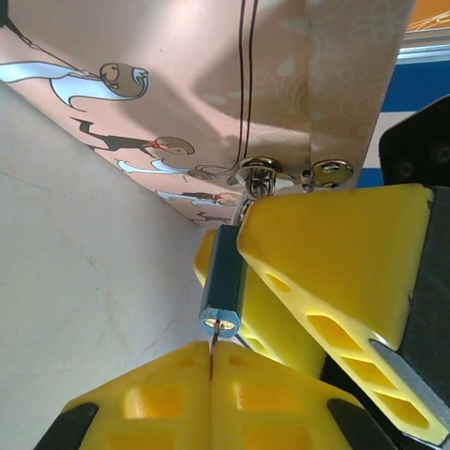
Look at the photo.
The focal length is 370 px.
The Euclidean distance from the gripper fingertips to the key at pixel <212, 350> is 1.1 centimetres.
